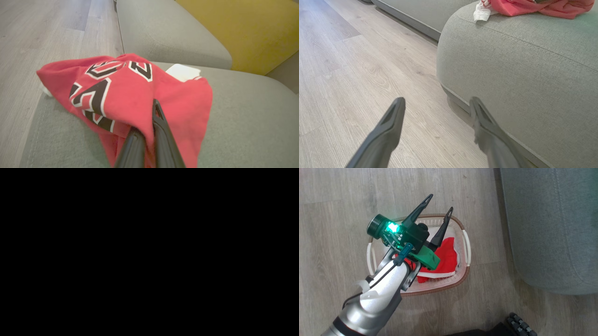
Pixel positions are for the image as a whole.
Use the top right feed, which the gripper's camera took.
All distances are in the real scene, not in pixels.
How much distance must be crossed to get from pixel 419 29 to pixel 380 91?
0.497 m

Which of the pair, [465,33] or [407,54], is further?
[407,54]

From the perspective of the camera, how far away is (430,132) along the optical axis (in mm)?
535

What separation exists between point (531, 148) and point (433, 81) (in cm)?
45.9

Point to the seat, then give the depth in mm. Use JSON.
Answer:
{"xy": [545, 67], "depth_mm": 294}

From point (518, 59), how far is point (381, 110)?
49.3 centimetres

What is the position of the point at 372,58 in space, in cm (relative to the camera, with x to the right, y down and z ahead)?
(-40.3, -13.5, 83.2)

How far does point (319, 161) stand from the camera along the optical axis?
0.440 m

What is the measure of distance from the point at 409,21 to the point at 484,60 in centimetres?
81.9

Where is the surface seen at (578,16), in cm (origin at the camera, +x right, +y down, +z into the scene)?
(27.8, -14.4, 34.5)

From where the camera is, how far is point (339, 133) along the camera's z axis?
50.7cm

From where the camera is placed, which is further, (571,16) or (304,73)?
(304,73)

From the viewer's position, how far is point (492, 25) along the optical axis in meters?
0.365

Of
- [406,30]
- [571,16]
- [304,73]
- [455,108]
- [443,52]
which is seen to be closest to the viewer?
[571,16]

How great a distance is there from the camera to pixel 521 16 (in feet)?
1.165

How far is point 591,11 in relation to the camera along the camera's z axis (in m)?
0.366

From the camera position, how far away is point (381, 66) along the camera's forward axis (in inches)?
30.85

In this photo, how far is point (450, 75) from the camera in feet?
1.568
